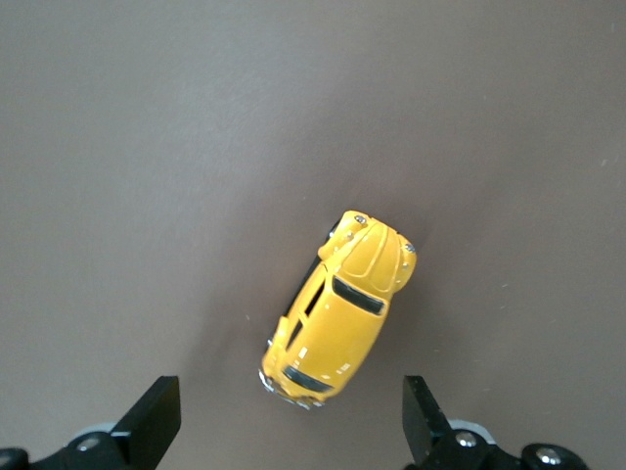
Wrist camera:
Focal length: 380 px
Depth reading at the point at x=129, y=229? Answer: ~0.197m
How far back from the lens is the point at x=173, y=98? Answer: ~0.190m
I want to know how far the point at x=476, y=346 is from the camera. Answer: ~0.225m
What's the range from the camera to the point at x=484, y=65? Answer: ~0.202m
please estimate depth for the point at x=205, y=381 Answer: ~0.212m
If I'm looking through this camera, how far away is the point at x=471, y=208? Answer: ~0.213m
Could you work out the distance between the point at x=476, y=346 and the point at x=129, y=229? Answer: ~0.207m
